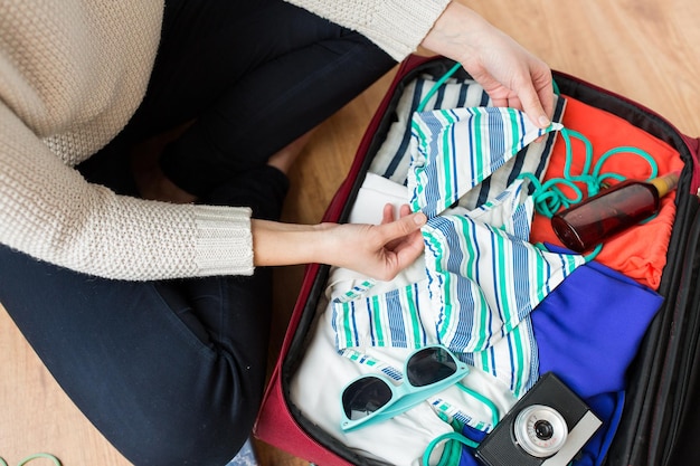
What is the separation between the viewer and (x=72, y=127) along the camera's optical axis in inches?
26.1

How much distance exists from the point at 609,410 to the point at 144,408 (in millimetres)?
551

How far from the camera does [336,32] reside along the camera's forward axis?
2.96 ft

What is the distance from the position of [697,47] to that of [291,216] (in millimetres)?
818

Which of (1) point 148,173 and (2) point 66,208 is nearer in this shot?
(2) point 66,208

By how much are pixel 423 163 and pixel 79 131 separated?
0.44 meters

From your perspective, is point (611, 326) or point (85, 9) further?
point (611, 326)

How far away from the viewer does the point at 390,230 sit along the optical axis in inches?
29.0

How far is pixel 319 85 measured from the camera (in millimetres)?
925

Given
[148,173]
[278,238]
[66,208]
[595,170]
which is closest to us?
[66,208]

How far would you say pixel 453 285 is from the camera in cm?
75

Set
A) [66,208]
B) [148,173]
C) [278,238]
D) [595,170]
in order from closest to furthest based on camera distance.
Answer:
[66,208], [278,238], [595,170], [148,173]

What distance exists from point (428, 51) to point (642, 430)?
2.55 feet

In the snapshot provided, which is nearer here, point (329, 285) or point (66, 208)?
point (66, 208)

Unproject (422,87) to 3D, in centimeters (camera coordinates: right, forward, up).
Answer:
(11, 96, 22)

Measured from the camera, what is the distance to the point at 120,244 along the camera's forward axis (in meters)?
0.63

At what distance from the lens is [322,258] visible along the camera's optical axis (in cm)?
74

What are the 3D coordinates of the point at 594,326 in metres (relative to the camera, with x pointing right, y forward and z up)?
(0.29, 0.76, -0.11)

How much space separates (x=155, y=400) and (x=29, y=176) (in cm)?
32

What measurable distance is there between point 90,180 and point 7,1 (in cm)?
29

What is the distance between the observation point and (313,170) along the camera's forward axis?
1.11 meters

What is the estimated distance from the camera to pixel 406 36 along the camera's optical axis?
81 cm

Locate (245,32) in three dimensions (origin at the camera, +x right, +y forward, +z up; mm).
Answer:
(-150, 901, 287)
